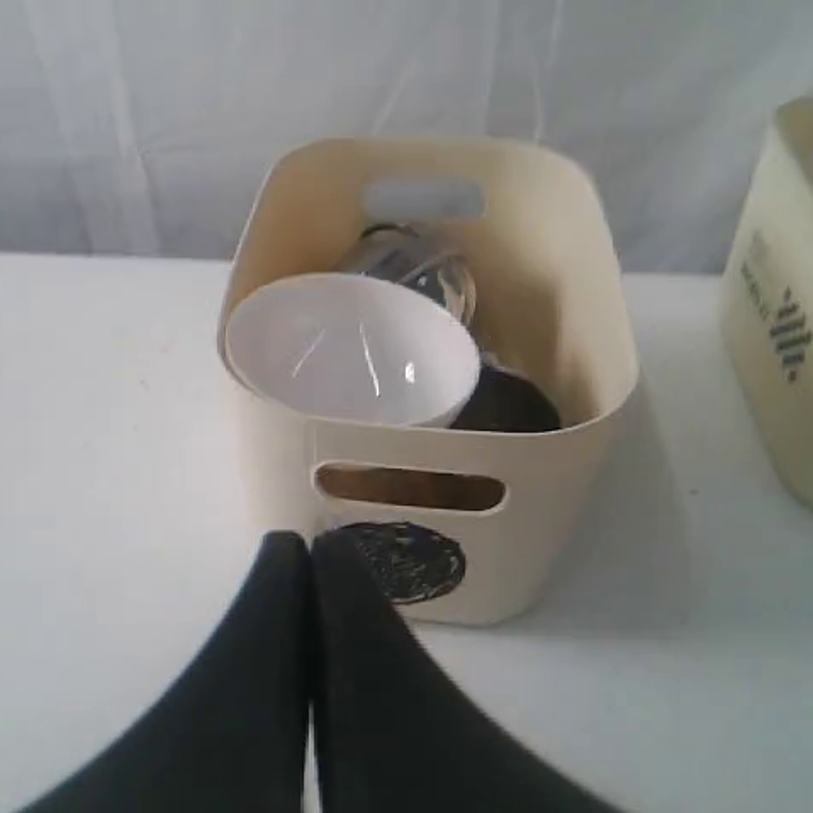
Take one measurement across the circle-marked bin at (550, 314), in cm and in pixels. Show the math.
Actual size ≈ 27.5 cm
Opposite edges: (424, 618), (430, 143)
Size in the image = √((430 − 424)² + (618 − 143)²) = 475 px
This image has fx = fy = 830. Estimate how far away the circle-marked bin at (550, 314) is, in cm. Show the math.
Distance from the camera = focal length × actual size / size in the image = 830 × 27.5 / 475 = 48.1 cm
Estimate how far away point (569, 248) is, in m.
0.473
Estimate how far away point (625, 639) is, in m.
0.424
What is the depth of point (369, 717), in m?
0.073
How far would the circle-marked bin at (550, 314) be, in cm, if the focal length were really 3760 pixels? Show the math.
Distance from the camera = focal length × actual size / size in the image = 3760 × 27.5 / 475 = 217.7 cm
